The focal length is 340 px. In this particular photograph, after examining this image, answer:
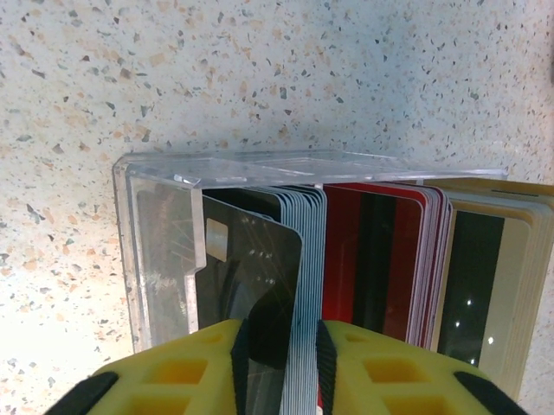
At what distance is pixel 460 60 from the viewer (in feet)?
0.582

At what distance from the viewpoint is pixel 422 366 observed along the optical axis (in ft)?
0.213

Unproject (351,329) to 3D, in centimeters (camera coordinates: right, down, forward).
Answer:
(1.8, 2.9, 8.2)

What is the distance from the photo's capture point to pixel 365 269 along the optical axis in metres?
0.097

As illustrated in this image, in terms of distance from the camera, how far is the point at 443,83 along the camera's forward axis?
0.176 meters

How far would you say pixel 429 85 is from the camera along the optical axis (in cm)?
17.2

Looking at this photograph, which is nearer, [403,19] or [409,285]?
[409,285]

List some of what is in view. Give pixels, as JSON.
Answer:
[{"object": "credit cards", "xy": [372, 251]}, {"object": "clear plastic box", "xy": [160, 251]}]

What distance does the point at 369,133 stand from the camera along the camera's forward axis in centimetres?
16.2

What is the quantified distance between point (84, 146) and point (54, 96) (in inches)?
0.66

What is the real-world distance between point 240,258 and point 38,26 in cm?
9.1

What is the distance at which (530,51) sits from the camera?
201 millimetres

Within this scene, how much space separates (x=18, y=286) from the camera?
112mm

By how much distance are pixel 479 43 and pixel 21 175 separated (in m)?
0.219

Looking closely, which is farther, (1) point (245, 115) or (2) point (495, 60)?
(2) point (495, 60)

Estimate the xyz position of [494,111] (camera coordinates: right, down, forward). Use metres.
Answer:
(0.129, -0.059, 0.200)

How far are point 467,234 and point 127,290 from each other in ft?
0.387

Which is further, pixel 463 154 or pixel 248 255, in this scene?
pixel 463 154
